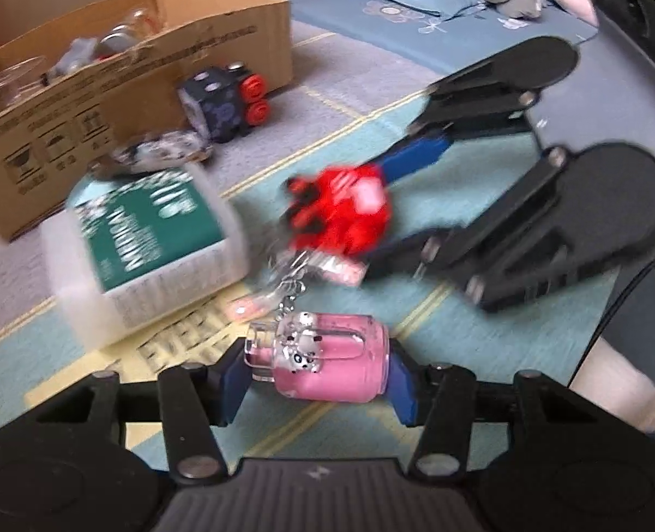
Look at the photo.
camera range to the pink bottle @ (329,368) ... 13.6 cm
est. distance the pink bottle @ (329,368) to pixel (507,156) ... 21.3 cm
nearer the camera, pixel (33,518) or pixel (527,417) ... Pixel (33,518)
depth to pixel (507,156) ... 26.3 cm
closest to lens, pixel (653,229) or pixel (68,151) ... Pixel (653,229)
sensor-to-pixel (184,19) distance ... 36.1 cm
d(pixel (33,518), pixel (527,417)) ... 9.3 cm
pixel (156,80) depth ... 21.4 cm
